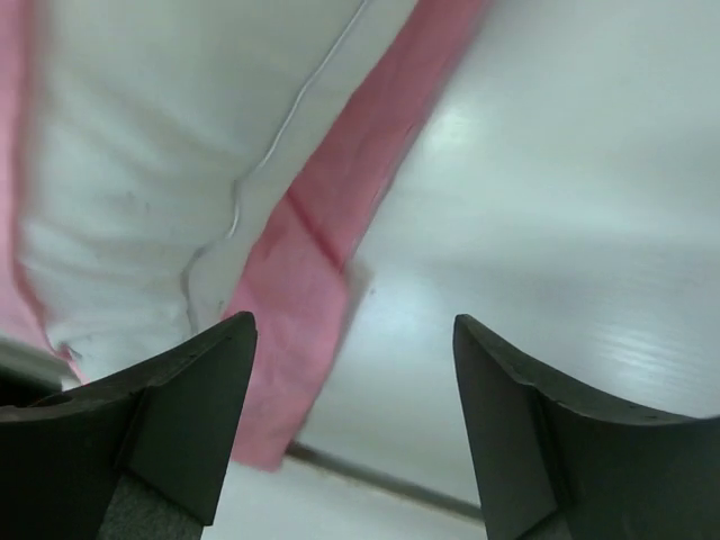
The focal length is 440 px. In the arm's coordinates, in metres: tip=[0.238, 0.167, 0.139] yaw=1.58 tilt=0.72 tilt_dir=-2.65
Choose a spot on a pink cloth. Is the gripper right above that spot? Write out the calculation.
Pink cloth: pixel (294, 287)
Going straight down, the gripper lands at: (439, 252)
Gap right in the image: about -0.094 m
Gap up in the image: about -0.030 m
Image right, in the arm's axes = (cos(yaw), sin(yaw)) = (cos(1.58), sin(1.58)) = (-0.009, 1.000)
Image up, in the arm's axes = (-sin(yaw), cos(yaw)) = (-1.000, -0.009)
Move = gap right * image right + gap up * image up = -0.094 * (-0.009, 1.000) + (-0.030) * (-1.000, -0.009) = (0.031, -0.094) m
Target = tip + move = (0.238, 0.167) + (0.031, -0.094) = (0.269, 0.073) m
Length of the move = sqrt(0.031^2 + (-0.094)^2) = 0.099 m
Lined up (within 0.02 m)? 0.099 >= 0.02, so no
